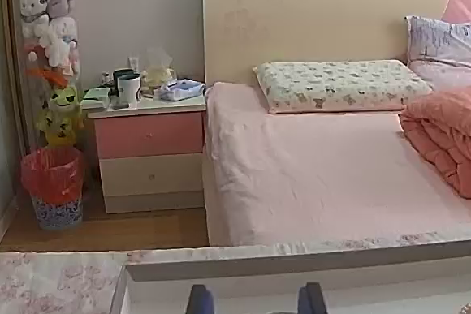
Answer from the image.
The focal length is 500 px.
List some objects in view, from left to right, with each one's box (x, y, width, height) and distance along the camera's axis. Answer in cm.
red trash bin: [21, 146, 64, 84], 180.9 cm
pink nightstand: [86, 97, 120, 116], 194.3 cm
white patterned pillow: [255, 60, 175, 53], 180.4 cm

